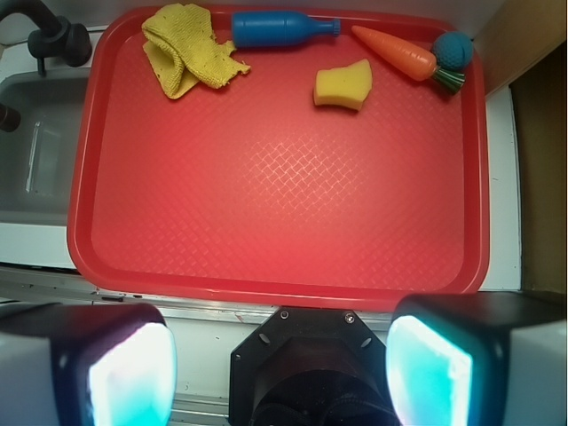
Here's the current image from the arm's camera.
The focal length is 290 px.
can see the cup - false
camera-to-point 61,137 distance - 32.3 cm
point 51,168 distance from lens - 32.0 cm
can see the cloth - true
